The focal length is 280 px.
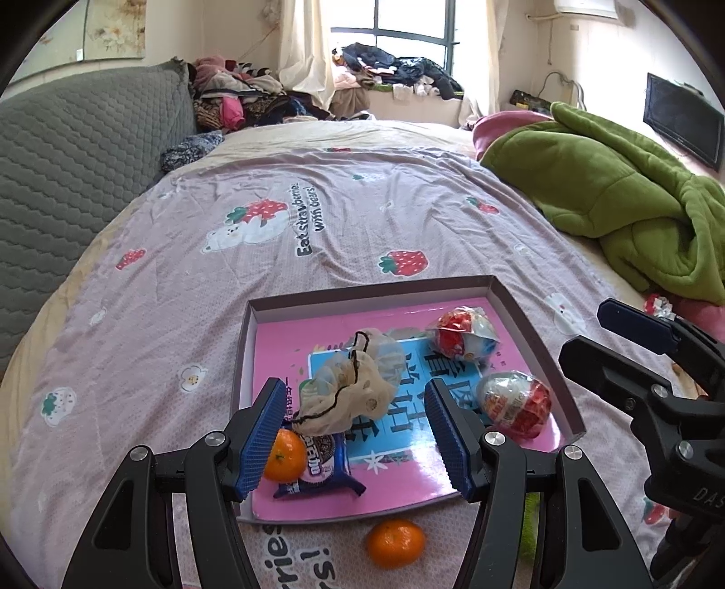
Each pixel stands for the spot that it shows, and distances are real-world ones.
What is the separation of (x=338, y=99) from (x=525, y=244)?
2.33 metres

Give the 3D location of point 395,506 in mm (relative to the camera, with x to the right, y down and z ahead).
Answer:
(29, 151, 177)

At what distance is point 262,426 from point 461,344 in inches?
7.91

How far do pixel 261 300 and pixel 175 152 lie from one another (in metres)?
1.08

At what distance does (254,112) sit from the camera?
4.316 feet

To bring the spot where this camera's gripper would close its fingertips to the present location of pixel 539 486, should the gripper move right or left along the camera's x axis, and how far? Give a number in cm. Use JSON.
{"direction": "right", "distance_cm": 5.5}

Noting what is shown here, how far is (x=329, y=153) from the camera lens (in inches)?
27.08

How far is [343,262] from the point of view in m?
0.39

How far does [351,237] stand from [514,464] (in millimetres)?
402

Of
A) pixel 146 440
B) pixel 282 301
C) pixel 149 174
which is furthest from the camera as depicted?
pixel 149 174

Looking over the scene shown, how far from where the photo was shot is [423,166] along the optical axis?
2.135 feet

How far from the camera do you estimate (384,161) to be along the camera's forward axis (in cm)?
67.4

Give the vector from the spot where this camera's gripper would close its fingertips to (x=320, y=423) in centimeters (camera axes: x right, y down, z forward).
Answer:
(-2.5, 4.0, 4.4)

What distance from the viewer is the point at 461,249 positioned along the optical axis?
1.361 feet

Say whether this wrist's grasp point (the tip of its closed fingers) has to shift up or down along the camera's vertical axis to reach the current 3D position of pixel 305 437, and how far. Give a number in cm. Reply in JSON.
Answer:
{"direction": "down", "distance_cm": 6.2}

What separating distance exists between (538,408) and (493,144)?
728 mm

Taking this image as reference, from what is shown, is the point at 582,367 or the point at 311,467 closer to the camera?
the point at 582,367

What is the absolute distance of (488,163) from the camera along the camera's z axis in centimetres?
64.2

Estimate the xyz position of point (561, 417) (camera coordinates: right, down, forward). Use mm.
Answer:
(200, 105, 208)

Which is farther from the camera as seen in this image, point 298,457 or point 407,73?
point 407,73

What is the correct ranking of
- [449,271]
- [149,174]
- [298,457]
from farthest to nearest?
[149,174] → [449,271] → [298,457]

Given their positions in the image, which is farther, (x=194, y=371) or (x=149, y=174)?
(x=149, y=174)

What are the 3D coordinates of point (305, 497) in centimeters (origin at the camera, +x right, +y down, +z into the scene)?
(-4.1, 14.5, 18.1)

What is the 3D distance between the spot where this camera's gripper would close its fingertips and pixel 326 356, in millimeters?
152

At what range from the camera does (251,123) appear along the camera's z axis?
1.33 m

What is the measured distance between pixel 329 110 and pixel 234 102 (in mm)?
1032

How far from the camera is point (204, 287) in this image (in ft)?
1.12
